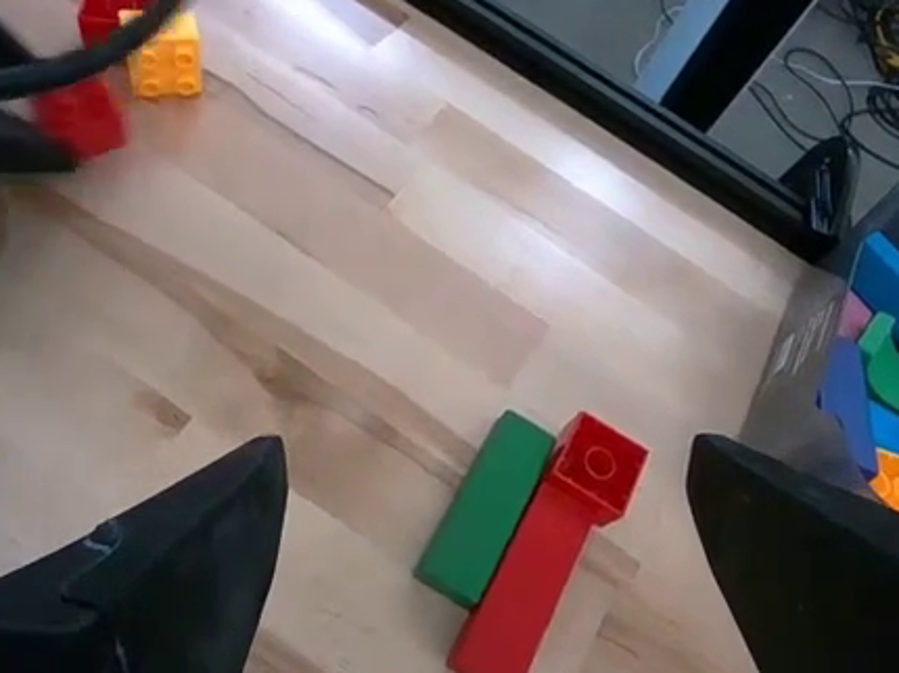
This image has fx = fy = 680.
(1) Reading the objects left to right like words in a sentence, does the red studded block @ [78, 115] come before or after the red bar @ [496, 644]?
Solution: Before.
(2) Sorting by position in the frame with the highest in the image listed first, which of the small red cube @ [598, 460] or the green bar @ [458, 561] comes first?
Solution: The small red cube.
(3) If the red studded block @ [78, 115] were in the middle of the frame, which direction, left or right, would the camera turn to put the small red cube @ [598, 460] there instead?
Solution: Right.
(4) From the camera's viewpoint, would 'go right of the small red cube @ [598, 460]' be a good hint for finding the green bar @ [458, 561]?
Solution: No.
